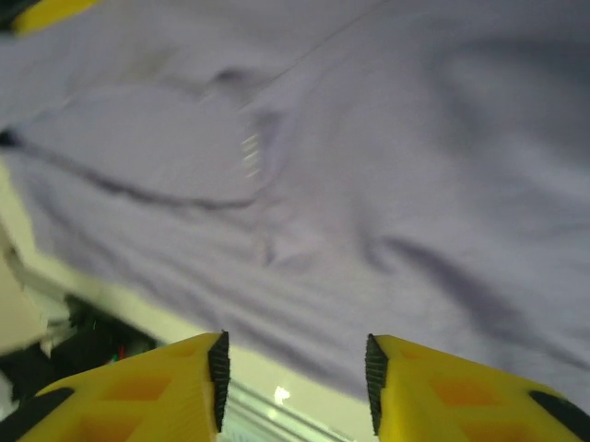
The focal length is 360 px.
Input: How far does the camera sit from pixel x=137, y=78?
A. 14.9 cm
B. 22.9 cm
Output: B
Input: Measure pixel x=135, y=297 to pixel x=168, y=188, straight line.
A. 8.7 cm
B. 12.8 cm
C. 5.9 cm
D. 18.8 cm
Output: D
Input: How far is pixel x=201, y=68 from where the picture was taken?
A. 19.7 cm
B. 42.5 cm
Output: A
